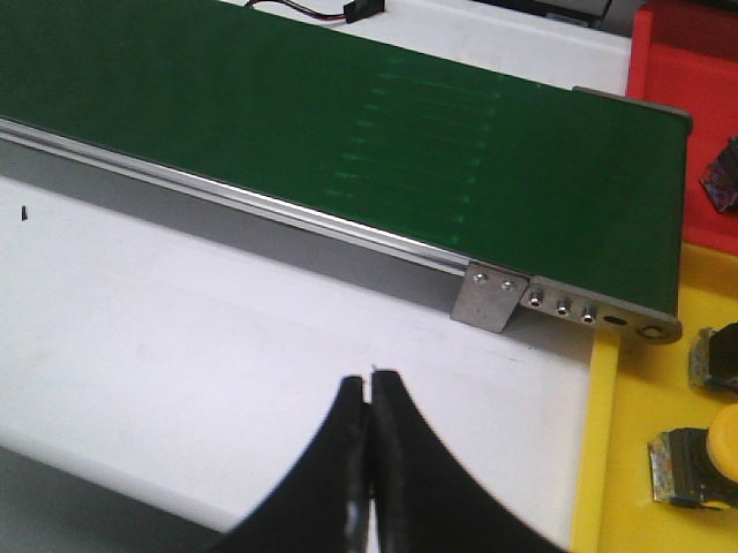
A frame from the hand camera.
Let me know whether pixel (616, 250) is farther from the camera than 210 millimetres.
=> Yes
Work out how far pixel (287, 207) is from the camera's viewpoint. Tell me briefly.
=> The estimated depth of pixel (287, 207) from the camera is 324 millimetres.
Is pixel (601, 153) more in the foreground than pixel (603, 302)?
=> No
How far off is pixel (196, 50) from whoever took this picture? Tell me briefly.
=> The camera is separated from pixel (196, 50) by 384 millimetres.
From the camera, how far is pixel (325, 136)? Tell me briefly.
=> Along the camera's viewing axis, pixel (325, 136) is 350 millimetres out.
How far does the camera sit from pixel (709, 354)? Tell me briefly.
=> The distance from the camera to pixel (709, 354) is 333 millimetres.
